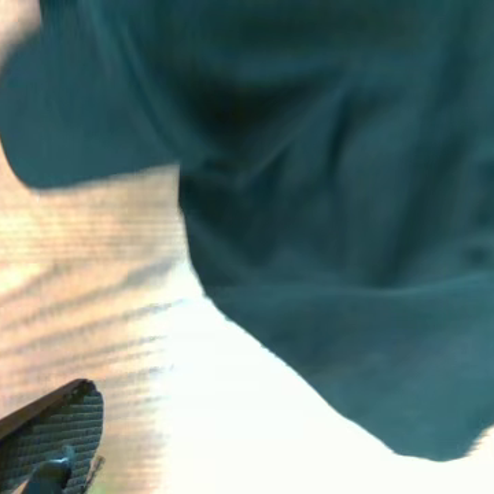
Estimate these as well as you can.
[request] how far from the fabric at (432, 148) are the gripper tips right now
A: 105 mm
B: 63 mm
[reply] A: 105 mm
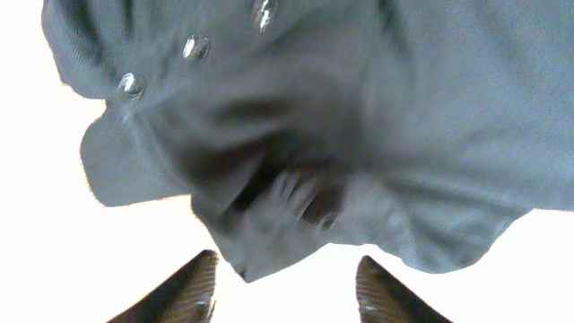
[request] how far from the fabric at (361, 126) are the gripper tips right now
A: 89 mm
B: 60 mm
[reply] A: 89 mm
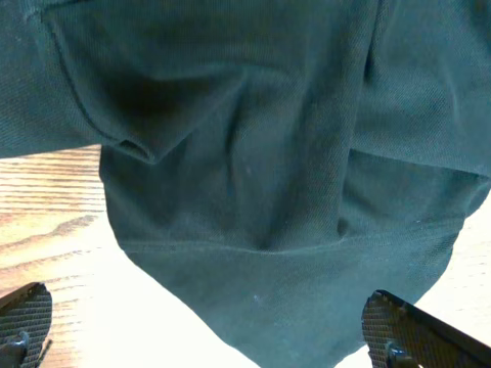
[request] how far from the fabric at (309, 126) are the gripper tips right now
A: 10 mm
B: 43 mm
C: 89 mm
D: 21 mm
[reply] C: 89 mm
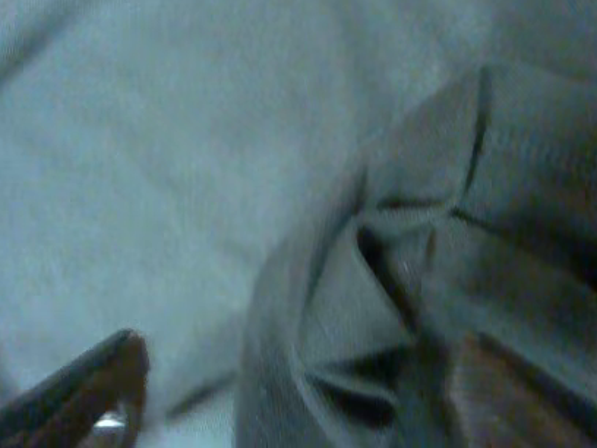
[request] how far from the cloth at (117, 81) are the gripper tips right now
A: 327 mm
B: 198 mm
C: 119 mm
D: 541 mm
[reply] C: 119 mm
